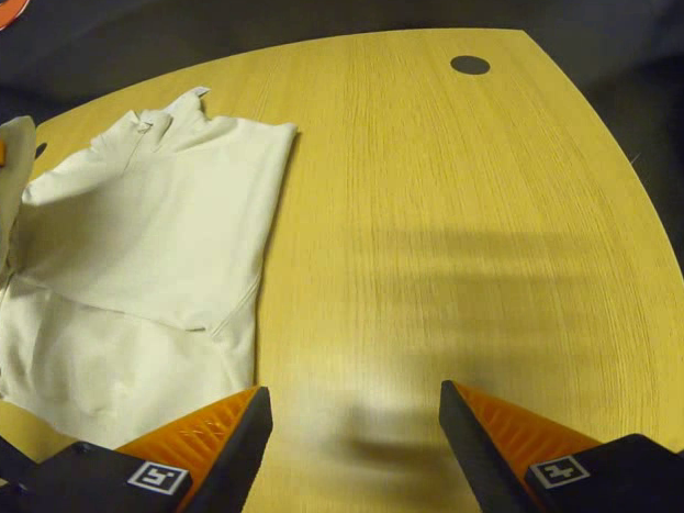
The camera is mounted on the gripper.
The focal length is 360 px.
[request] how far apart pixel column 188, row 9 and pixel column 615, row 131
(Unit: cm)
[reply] 86.9
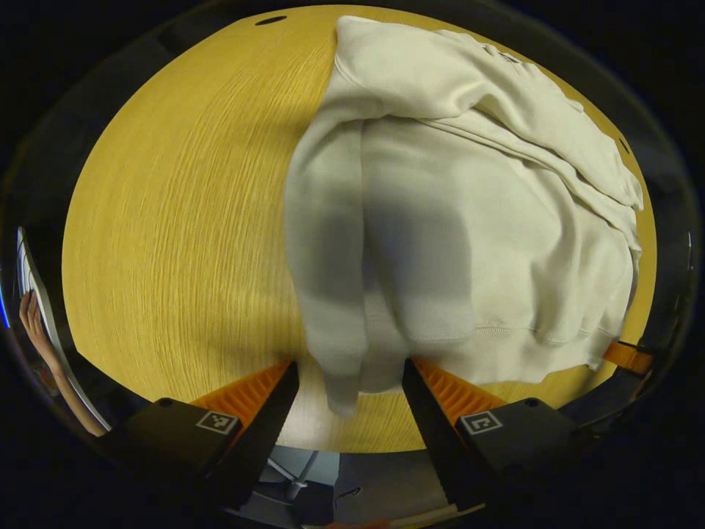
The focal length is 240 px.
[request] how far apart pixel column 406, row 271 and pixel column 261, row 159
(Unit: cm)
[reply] 13.1
